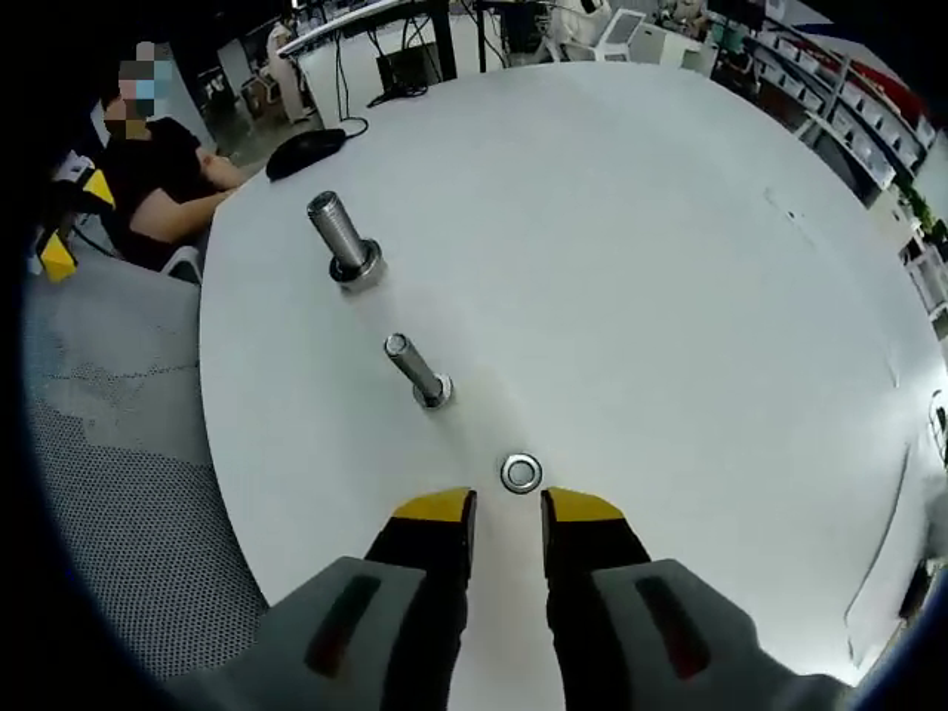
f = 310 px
1. If a crop box centered on the washer at (522, 473) were slid until it was centered on the thicker bolt at (341, 237), would it slide left or right?
left
2. If the photo is trimmed a little at a time from the top, which of the washer at (522, 473) or the thicker bolt at (341, 237) gets cut off first?
the thicker bolt
3. If a robot asked for the rightmost of the washer at (522, 473) and the thicker bolt at (341, 237) picked the washer at (522, 473), did it make a mistake?
no
